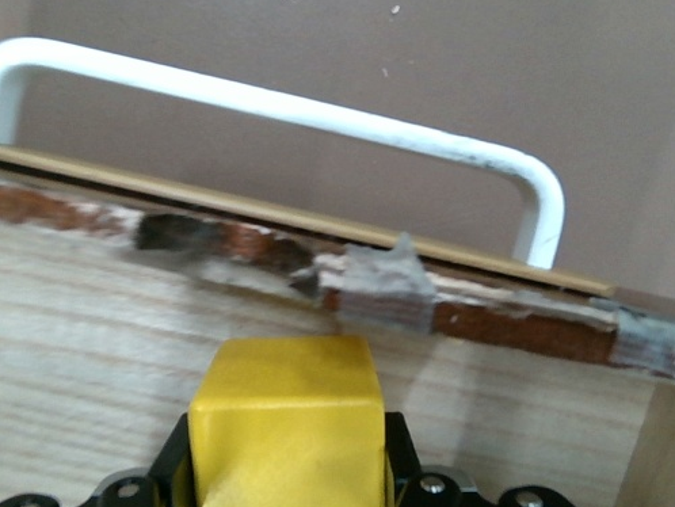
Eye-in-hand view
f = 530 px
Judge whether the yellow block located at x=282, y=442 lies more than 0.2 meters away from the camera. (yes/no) no
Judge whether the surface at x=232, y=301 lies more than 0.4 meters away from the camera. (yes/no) no
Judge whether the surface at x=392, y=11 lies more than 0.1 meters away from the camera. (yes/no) yes
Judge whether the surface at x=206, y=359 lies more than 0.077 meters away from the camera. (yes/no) yes
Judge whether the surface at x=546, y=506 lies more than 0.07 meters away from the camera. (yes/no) yes
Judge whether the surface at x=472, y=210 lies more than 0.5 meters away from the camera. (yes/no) no
